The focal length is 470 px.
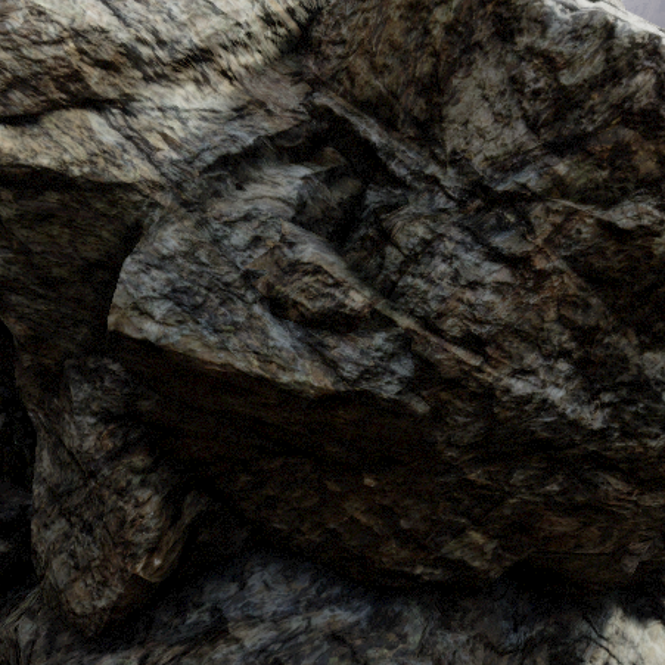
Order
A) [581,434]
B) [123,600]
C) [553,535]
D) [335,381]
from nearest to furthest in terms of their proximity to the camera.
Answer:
[335,381] < [581,434] < [123,600] < [553,535]

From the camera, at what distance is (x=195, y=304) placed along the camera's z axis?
2247 mm

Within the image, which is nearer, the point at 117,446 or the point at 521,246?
the point at 521,246

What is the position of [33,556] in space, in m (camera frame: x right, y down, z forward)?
(-2.07, 1.56, 3.16)

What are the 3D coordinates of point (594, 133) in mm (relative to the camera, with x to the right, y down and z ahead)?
(1244, -925, 2320)

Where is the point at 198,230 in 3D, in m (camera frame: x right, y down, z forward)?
(-0.63, -0.47, 2.33)

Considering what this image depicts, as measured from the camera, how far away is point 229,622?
2735 mm

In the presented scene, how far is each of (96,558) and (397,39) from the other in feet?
11.0

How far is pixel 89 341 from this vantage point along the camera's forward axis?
2.77m

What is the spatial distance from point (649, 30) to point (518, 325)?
141 cm

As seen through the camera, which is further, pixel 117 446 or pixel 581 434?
pixel 117 446

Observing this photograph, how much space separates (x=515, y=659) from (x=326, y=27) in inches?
168

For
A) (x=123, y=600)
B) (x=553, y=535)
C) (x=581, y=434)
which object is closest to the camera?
(x=581, y=434)

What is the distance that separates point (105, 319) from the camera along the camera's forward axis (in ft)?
8.82

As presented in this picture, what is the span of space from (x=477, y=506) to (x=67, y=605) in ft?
8.49

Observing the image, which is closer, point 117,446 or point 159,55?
point 159,55

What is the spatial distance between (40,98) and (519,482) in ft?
10.4

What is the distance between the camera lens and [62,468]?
3.08 metres

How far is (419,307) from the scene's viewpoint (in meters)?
2.32

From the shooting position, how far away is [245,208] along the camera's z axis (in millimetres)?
2393

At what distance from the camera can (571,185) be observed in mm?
2367

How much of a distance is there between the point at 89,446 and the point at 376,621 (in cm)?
216

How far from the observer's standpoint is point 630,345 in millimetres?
2382
